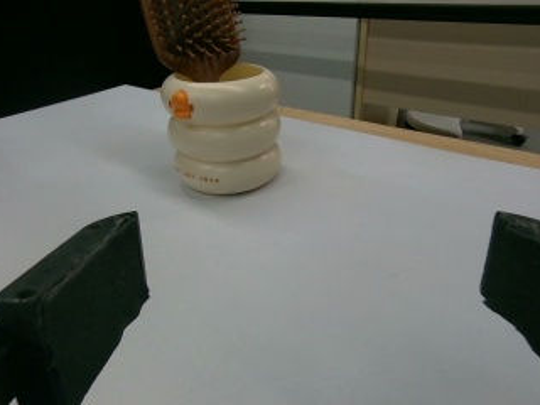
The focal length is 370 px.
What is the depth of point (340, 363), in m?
0.186
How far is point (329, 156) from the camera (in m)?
0.400
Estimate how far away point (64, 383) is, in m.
0.061
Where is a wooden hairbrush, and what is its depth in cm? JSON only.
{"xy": [194, 31], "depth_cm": 30.5}
